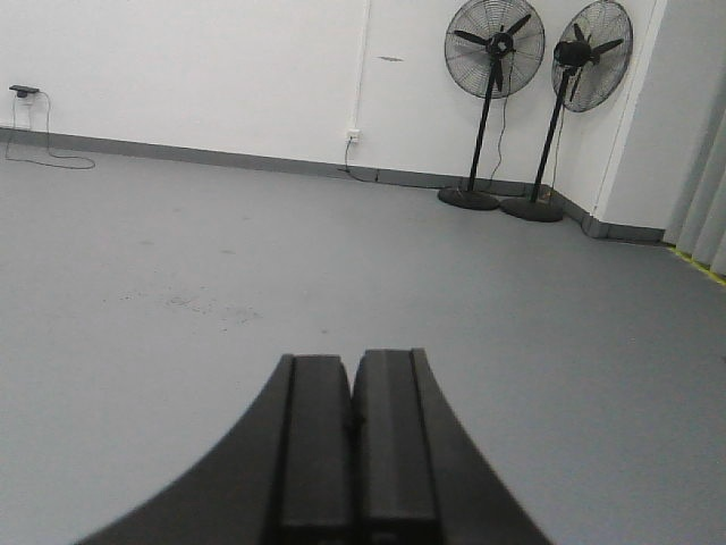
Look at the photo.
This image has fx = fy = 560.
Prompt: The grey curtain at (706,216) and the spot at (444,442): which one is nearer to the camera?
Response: the spot at (444,442)

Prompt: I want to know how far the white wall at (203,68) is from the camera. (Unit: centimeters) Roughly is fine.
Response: 350 cm

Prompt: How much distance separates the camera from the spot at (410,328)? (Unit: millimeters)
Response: 2001 mm

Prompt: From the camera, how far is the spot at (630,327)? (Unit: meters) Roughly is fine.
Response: 2.23 m

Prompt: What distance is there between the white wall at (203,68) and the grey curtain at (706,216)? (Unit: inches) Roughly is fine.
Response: 118 in

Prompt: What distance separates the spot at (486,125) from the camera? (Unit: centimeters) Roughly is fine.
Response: 370 cm

